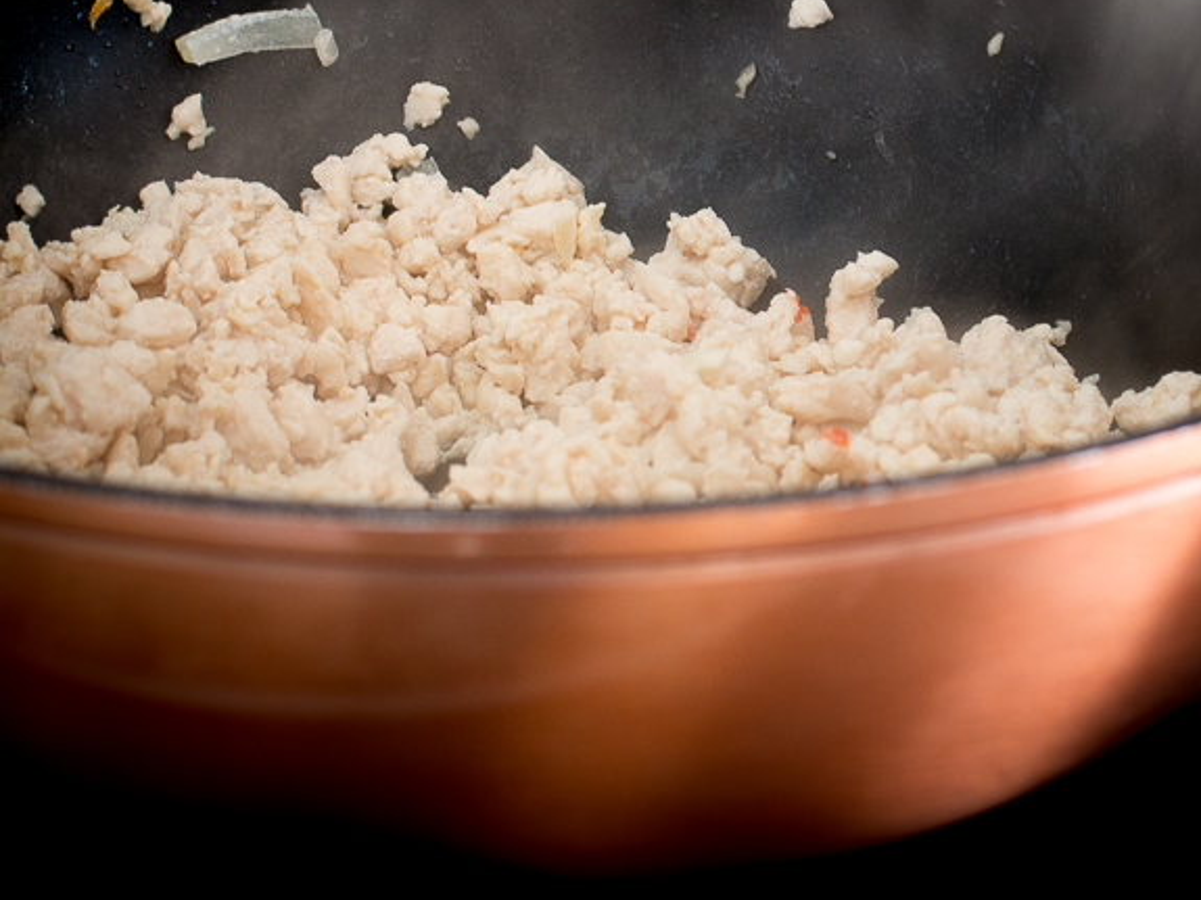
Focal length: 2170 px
the depth at the cooked onion piece at (251, 36)? I need it in cm. Leave out the unit. 45.7
depth check: pixel (872, 612) vs pixel (907, 285), which is farther pixel (907, 285)
Do you think pixel (1078, 186) or pixel (226, 631) is closer to the camera? pixel (226, 631)
Can you measure pixel (1078, 186) to the cooked onion piece at (251, 36)? I need it in cm. Leave out the unit. 17.6
